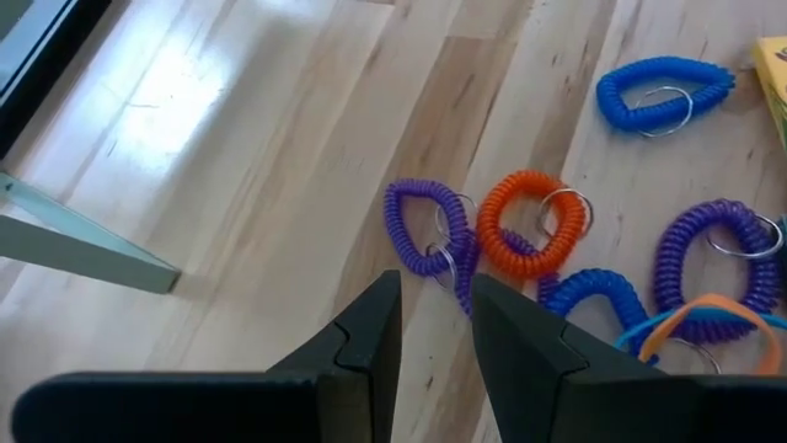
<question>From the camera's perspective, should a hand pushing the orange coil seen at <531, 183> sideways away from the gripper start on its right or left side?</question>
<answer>Left</answer>
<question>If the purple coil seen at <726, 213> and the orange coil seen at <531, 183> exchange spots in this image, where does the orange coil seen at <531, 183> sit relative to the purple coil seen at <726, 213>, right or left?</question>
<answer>Right</answer>
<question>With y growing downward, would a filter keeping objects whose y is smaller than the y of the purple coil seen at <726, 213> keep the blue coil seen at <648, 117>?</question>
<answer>Yes</answer>
